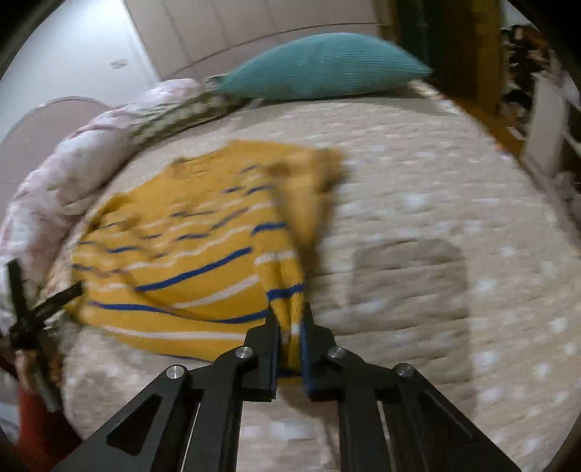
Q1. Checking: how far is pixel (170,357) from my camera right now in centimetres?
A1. About 14.6 centimetres.

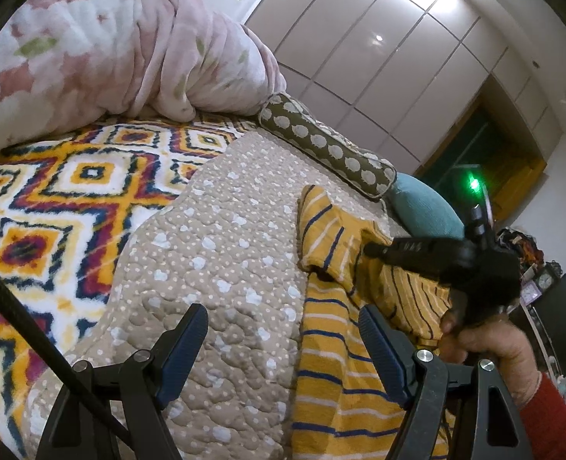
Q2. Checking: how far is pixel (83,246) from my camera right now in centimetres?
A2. About 13.7 centimetres.

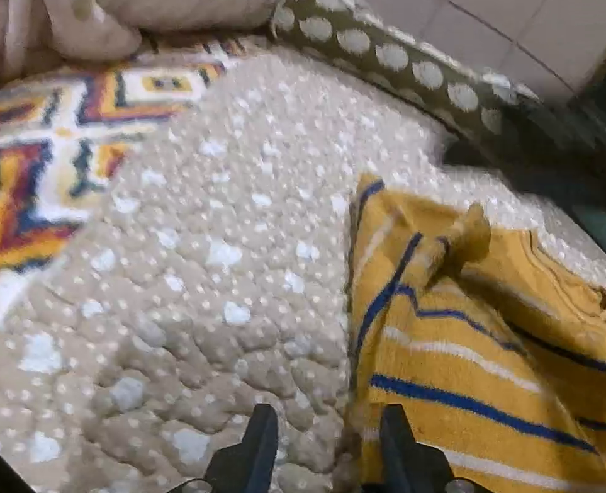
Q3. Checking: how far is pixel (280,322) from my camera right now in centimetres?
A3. About 17.0 centimetres.

